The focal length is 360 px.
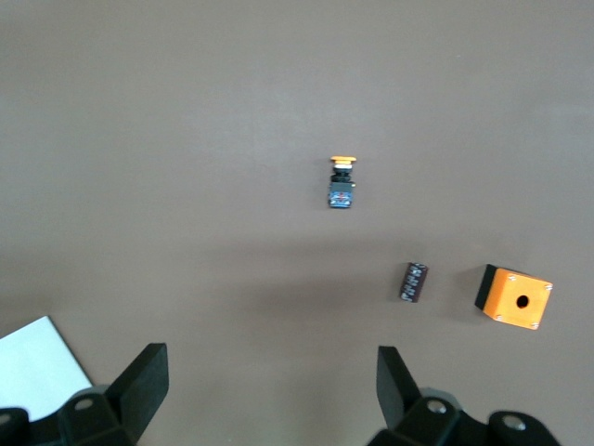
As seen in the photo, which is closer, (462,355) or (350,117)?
(350,117)

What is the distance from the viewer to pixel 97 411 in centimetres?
10.4

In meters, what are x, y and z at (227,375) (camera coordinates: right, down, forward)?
(-0.126, 0.267, 0.631)

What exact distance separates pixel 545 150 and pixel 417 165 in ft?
0.688

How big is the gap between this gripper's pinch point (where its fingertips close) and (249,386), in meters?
0.529

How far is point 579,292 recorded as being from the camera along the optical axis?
609 mm

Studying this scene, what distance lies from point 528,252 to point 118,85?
2.375ft

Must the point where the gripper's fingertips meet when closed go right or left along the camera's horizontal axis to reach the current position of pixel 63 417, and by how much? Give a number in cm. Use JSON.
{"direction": "left", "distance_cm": 5.6}

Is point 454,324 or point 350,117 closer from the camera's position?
point 350,117

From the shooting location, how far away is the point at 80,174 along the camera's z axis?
583mm

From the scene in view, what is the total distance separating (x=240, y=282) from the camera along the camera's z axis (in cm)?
60.8

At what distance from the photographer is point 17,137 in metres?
0.576

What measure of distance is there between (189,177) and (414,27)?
0.424 metres

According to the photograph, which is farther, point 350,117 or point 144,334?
point 144,334

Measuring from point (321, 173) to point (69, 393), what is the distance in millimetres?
546

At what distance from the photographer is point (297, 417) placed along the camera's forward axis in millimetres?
642

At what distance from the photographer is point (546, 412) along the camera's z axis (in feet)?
2.096

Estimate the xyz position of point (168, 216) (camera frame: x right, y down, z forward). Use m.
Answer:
(-0.216, -0.012, 0.593)

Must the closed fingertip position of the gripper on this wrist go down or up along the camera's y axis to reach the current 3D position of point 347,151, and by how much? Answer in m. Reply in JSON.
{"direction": "up", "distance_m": 0.176}

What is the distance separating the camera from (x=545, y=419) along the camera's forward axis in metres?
0.640

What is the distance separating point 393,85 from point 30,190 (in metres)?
0.616

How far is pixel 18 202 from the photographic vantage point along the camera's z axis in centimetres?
59.0

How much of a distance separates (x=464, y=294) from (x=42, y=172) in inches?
28.84

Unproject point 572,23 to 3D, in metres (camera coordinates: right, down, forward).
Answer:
(0.421, -0.309, 0.550)

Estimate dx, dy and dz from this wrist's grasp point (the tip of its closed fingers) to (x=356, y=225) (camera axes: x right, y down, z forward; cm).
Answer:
(10.6, -5.8, 43.0)
